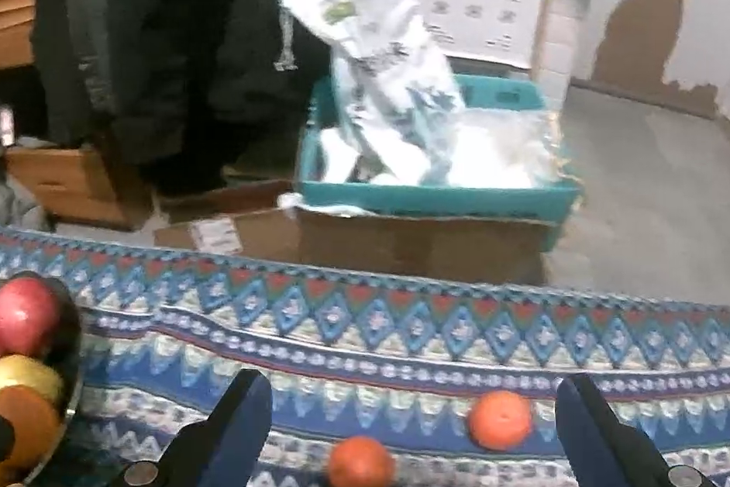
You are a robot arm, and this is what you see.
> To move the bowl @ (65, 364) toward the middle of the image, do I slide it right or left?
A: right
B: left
A: right
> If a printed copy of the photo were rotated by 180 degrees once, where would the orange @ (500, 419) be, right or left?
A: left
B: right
A: left
